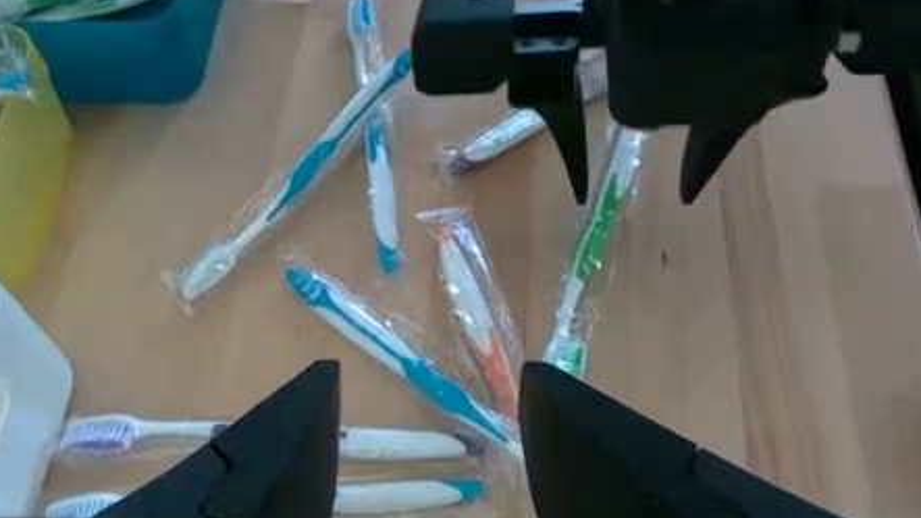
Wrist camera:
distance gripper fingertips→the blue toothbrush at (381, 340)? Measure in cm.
19.9

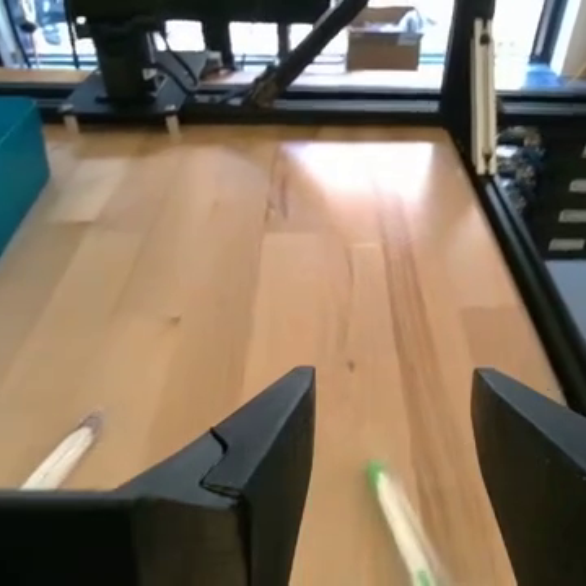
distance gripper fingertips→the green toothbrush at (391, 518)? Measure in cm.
16.0

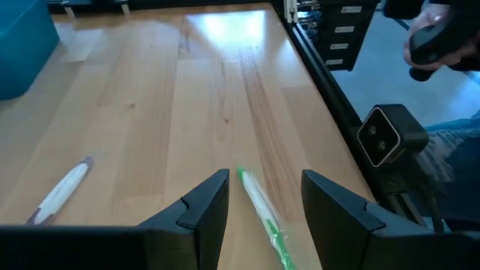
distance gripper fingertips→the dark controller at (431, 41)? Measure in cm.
24.0

